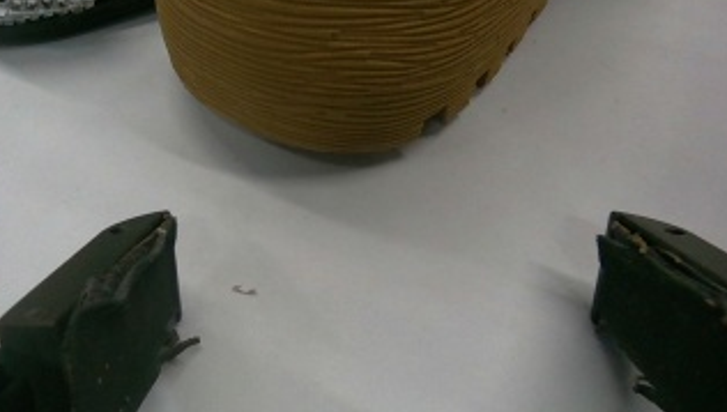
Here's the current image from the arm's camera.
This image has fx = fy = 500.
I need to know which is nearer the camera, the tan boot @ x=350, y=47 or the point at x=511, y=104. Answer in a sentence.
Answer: Depth-wise, of the tan boot @ x=350, y=47 and the point at x=511, y=104, the nearer is the tan boot @ x=350, y=47.
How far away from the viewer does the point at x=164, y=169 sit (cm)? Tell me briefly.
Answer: The point at x=164, y=169 sits 12.2 cm from the camera.
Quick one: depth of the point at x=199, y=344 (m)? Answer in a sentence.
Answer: The distance from the camera to the point at x=199, y=344 is 0.098 m.
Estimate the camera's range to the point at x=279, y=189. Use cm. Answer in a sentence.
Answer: From where the picture was taken, the point at x=279, y=189 is about 12.0 cm away.
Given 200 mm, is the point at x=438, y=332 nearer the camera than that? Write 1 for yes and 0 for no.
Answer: 1
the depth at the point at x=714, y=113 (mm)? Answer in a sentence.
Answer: The distance from the camera to the point at x=714, y=113 is 140 mm.
